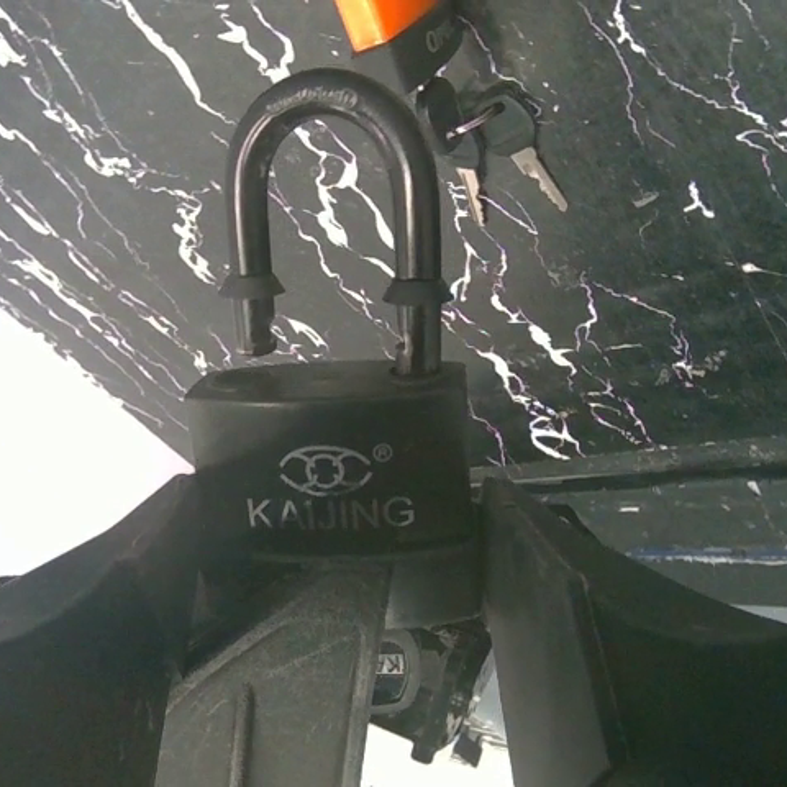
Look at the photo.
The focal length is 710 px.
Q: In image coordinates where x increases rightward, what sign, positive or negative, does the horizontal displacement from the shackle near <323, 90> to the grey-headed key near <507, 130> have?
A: Positive.
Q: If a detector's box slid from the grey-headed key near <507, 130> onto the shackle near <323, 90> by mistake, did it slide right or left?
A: Left.
